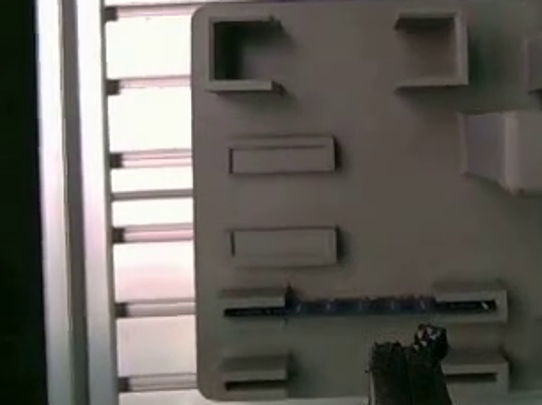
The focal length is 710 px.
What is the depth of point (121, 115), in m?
0.378
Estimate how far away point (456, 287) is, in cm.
36.2
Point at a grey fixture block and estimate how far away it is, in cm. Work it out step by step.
Position in the image: (532, 152)
Opposite edges: (522, 110), (527, 194)
Size in the image = √((527 - 522)² + (194 - 110)²) = 84 px
Real size ≈ 2.8 cm
Distance = focal length × real size / size in the image = 710 × 2.8 / 84 = 23.7 cm
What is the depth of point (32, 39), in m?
1.169
